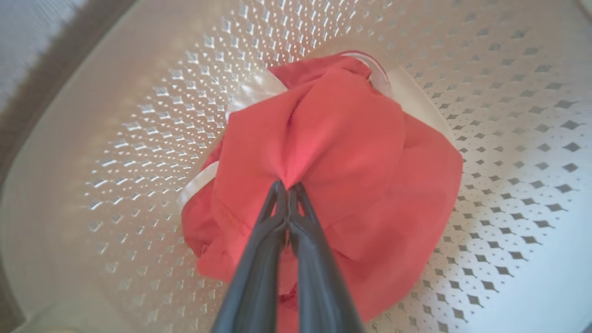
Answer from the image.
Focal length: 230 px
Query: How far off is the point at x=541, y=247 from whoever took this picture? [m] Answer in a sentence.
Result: In camera coordinates, the point at x=541, y=247 has a depth of 0.13 m.
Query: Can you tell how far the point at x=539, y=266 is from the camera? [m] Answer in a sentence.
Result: From the viewpoint of this photo, the point at x=539, y=266 is 0.12 m away.
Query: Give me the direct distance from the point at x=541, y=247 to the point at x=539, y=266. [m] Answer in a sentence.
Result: The 3D distance between the point at x=541, y=247 and the point at x=539, y=266 comes to 0.01 m.
